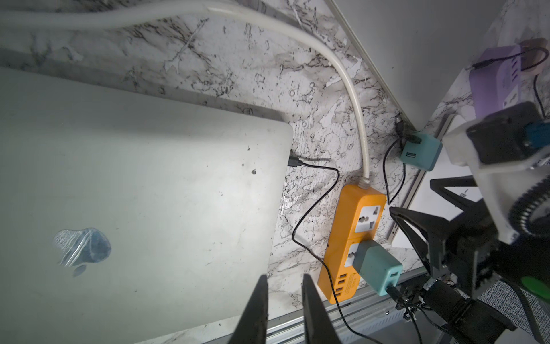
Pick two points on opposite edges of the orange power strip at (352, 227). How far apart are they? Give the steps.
True size ≈ 13.0 cm
Endpoints: (334, 287), (365, 189)
Apparent size = sqrt((365 - 334)^2 + (287 - 189)^2) = 103 px
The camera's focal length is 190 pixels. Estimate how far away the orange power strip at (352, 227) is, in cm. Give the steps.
Depth = focal length * true size / apparent size = 190 * 13.0 / 103 = 24.0 cm
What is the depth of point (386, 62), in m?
0.193
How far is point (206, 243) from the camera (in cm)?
17.5
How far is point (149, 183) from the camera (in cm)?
14.3
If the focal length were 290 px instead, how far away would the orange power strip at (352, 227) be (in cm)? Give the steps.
Depth = focal length * true size / apparent size = 290 * 13.0 / 103 = 36.6 cm
